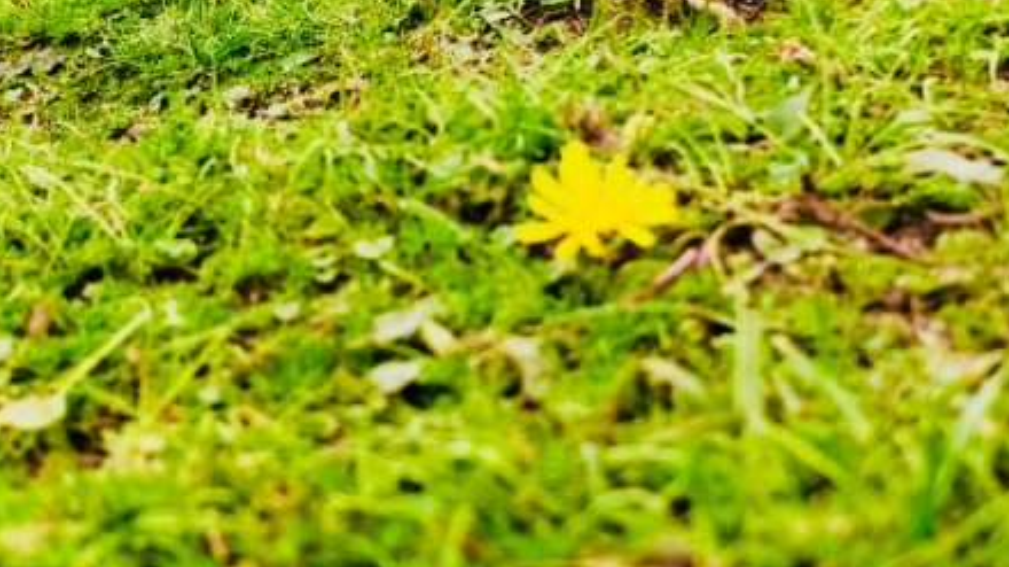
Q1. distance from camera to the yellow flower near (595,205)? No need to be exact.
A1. 398 mm, roughly.

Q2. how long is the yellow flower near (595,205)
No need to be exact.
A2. Looks like 42 mm.

